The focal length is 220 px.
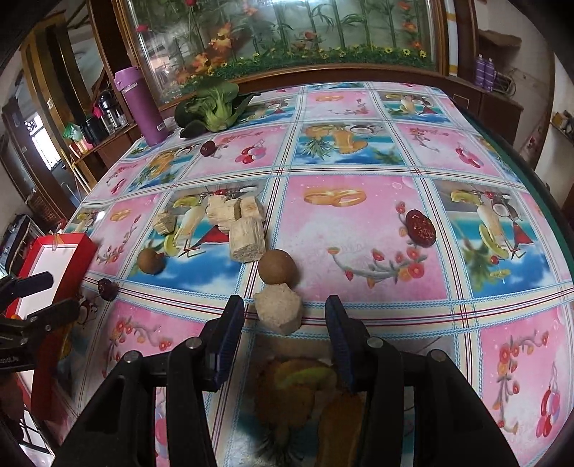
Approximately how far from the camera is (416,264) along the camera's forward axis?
13.1 centimetres

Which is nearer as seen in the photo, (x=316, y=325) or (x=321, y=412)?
(x=321, y=412)

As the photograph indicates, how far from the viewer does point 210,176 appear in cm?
25.0

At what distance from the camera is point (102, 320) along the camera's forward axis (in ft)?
0.479

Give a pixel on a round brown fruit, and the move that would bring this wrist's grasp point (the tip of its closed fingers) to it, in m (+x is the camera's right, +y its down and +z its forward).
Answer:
(278,268), offset (-0.005, -0.022, -0.001)

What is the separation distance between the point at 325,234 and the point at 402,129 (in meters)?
0.225

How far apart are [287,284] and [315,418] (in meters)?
0.078

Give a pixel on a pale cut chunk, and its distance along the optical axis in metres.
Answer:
[278, 313], 0.113 metres

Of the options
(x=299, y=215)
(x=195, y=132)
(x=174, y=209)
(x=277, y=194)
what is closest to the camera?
(x=299, y=215)

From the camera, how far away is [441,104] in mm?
291

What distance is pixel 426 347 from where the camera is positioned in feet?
0.317

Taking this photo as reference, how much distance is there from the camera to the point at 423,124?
10.16 inches

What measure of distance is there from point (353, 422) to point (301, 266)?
0.341 feet

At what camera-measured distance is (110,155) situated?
1.151m

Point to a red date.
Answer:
(420, 223)

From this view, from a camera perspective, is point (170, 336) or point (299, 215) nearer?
point (170, 336)

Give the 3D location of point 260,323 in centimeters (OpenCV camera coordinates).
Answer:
(-1.4, 4.9, 12.8)

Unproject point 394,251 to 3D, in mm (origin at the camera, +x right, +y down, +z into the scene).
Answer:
(76, 6, 141)

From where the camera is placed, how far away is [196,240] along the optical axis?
0.184 metres

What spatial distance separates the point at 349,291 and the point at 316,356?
45 mm
